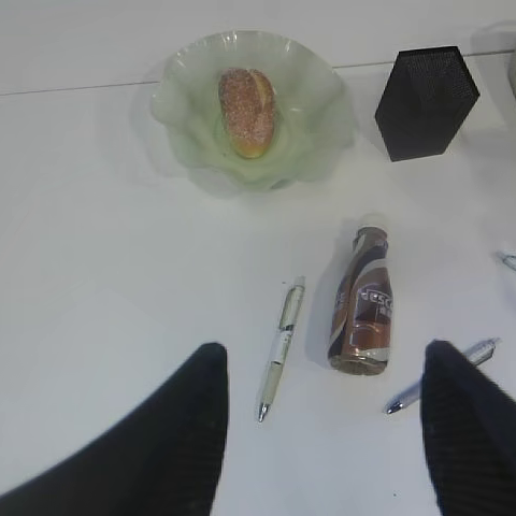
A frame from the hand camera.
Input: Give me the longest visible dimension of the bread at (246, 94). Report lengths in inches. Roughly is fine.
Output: 4 inches
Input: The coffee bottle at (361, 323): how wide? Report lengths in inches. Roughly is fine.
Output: 2 inches
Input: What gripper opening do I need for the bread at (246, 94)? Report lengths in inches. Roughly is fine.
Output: 2 inches
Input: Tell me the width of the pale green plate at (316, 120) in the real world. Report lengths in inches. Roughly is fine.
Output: 9 inches
